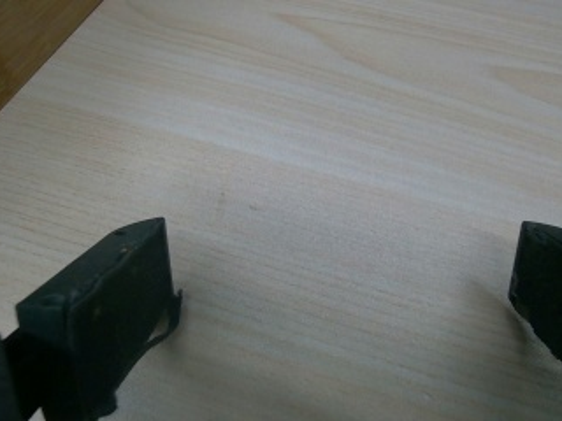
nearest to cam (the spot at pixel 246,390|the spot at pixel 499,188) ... spot at pixel 246,390
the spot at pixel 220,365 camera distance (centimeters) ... 9.5
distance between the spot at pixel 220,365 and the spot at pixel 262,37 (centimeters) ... 12.2
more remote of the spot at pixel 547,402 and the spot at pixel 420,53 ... spot at pixel 420,53
